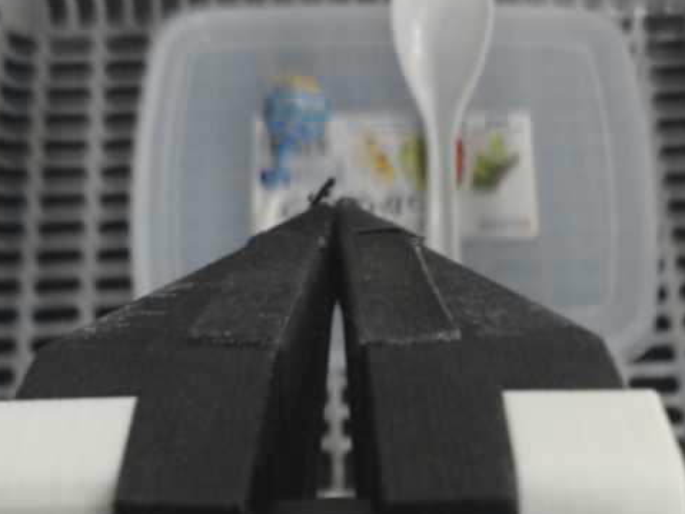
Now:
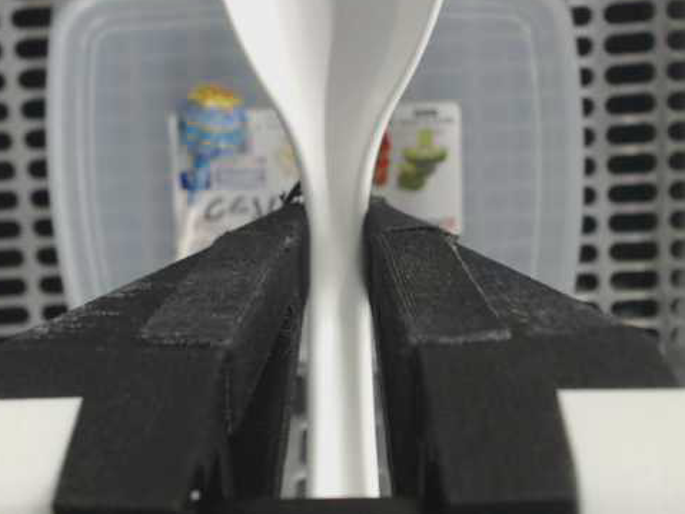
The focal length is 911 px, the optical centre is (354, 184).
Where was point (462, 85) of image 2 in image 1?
[531, 102]
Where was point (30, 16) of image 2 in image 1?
[118, 97]
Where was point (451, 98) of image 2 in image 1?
[521, 111]
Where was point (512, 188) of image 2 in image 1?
[584, 196]
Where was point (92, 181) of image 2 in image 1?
[174, 182]
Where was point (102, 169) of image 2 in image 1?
[184, 171]
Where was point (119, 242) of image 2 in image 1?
[194, 241]
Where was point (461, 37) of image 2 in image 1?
[528, 62]
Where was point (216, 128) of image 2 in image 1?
[303, 111]
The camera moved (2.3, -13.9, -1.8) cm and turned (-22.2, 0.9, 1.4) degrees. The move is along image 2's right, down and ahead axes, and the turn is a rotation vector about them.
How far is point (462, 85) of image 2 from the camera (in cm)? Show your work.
Match in image 1: (531, 102)
Lens distortion: small
Corrected for the turn = (531, 102) rotated by (22.2, -0.9, -1.4) degrees = (530, -291)
Parallax in y = -291 - 85 = -376 px
Pixels from centre = -291 - 184 = -475 px
Depth = (focal length * move down - pixels from centre * move ahead) / parallax = (911 * (-13.9) - (-475) * (-1.8)) / (-376) = (-12662.9 - 855) / (-376) = -13517.9 / (-376) = 36.0 cm
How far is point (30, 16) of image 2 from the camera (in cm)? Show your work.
Match in image 1: (118, 97)
Lens distortion: small
Corrected for the turn = (118, 97) rotated by (22.2, -0.9, -1.4) degrees = (65, -288)
Parallax in y = -288 - 16 = -304 px
Pixels from centre = -288 - 184 = -472 px
Depth = (focal length * move down - pixels from centre * move ahead) / parallax = (911 * (-13.9) - (-472) * (-1.8)) / (-304) = (-12662.9 - 849.6) / (-304) = -13512.5 / (-304) = 44.4 cm
